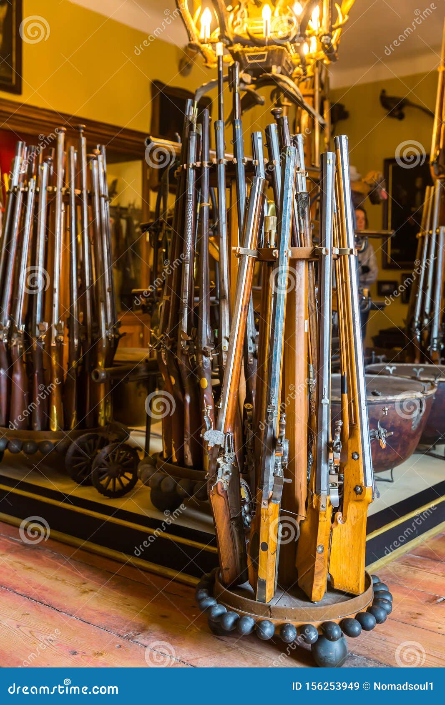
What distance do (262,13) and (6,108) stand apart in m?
2.57

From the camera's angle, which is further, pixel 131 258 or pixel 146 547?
pixel 131 258

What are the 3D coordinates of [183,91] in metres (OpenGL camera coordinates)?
(-0.41, 2.71, -6.82)

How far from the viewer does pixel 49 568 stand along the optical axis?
2.28m

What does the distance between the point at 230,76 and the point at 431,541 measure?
2.03 metres

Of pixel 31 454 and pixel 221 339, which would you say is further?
pixel 31 454

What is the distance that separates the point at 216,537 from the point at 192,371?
74 cm

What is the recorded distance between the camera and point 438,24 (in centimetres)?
696

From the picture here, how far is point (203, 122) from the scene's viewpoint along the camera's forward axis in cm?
233

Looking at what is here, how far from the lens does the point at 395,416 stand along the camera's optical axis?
8.20 ft

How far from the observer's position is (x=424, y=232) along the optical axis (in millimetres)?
4449

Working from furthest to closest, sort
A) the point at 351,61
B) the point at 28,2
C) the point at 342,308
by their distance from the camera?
the point at 351,61
the point at 28,2
the point at 342,308

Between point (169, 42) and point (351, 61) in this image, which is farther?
point (351, 61)

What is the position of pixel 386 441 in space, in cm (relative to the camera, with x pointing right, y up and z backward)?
(62, -34, -248)

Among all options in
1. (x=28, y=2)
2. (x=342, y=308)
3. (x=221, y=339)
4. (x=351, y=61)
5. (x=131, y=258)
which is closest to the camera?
(x=342, y=308)

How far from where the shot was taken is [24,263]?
289 centimetres

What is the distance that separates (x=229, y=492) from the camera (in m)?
1.70

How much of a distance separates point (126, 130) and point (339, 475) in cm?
520

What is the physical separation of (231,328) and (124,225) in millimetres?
4827

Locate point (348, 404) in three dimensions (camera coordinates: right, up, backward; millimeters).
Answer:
(328, -134, -1707)

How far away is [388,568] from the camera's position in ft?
7.61

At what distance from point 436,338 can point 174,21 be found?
14.6ft

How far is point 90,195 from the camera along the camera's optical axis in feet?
9.91
